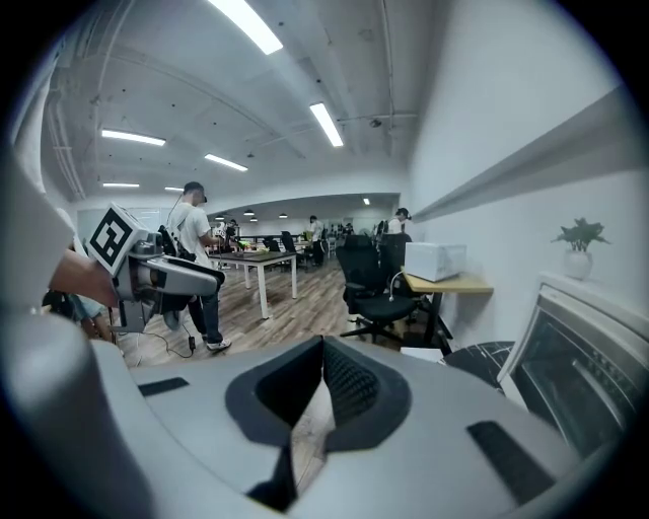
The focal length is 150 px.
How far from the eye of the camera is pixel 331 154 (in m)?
3.833

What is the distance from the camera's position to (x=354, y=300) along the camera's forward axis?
1.248 metres

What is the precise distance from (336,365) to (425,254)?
1.125 meters

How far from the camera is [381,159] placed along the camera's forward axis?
11.584ft

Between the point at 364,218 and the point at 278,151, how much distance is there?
3.258 m

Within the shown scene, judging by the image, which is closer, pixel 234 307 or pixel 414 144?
pixel 234 307

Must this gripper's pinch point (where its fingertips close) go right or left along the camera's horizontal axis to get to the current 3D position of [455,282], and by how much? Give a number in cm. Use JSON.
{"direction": "right", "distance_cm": 93.4}

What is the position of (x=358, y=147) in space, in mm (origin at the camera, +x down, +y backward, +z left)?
(-2886, -3361, -802)

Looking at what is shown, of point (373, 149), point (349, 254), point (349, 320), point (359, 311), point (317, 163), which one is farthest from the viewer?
point (317, 163)

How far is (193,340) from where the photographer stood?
1.155 meters

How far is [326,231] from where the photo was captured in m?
4.801

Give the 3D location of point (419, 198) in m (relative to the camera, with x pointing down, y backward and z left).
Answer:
(-1.108, -2.387, -1.647)

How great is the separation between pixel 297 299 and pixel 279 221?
3.554 m

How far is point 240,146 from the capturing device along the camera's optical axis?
3.254 metres

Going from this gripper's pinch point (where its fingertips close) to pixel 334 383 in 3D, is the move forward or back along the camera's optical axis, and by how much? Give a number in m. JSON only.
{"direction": "back", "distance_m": 0.018}

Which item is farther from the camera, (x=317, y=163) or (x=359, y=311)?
(x=317, y=163)

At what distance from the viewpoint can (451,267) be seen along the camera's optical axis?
94.6cm

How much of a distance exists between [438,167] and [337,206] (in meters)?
3.468

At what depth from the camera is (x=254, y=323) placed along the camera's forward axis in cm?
167.5

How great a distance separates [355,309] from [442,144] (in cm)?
200.3

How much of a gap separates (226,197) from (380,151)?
545.0 centimetres

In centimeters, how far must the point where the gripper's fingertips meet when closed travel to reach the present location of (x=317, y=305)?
221.5

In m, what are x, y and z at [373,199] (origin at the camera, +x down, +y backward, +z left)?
(-1.874, -4.411, -1.430)

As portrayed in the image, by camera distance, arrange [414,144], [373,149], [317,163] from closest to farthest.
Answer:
[414,144] → [373,149] → [317,163]

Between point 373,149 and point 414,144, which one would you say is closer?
point 414,144

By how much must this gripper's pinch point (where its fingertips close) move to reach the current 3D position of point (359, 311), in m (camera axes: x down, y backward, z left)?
(0.370, -1.093, -0.271)

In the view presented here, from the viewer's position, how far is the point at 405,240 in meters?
1.428
